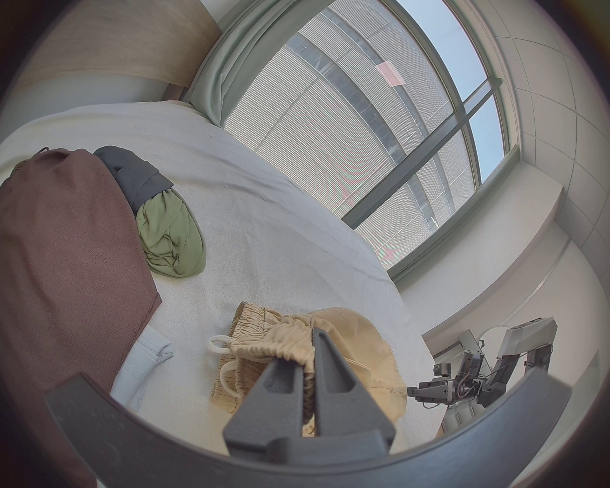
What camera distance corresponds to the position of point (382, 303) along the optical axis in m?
0.69

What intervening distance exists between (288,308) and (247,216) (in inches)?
9.60

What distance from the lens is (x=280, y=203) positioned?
2.033 feet

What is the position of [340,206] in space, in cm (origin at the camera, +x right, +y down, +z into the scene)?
(32.7, -34.8, 147.0)

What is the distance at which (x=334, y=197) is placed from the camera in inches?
55.14

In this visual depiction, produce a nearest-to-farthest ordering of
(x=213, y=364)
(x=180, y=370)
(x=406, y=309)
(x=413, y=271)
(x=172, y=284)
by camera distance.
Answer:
(x=180, y=370), (x=213, y=364), (x=172, y=284), (x=406, y=309), (x=413, y=271)

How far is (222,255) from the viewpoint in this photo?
26.8 cm

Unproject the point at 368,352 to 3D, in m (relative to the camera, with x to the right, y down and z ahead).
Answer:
(0.118, 0.200, 0.260)

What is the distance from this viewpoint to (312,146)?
3.568 feet

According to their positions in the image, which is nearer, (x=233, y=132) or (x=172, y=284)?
(x=172, y=284)

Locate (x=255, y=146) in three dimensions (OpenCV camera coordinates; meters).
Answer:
(-0.336, -0.667, 1.003)

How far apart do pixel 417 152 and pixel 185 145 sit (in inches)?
65.11

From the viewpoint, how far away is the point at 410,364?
0.47 metres

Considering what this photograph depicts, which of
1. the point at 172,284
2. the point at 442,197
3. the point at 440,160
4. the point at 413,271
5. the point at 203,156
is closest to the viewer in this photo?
the point at 172,284

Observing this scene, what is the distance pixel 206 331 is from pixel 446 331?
8.805ft

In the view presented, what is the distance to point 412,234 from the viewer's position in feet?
5.58

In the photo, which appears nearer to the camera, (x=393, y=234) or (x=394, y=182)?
(x=394, y=182)

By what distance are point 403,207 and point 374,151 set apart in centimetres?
63.9

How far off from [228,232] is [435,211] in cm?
208.5

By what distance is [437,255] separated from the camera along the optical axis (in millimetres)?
1667

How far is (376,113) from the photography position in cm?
98.2

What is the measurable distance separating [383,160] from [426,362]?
147.1cm

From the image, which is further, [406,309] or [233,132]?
[406,309]
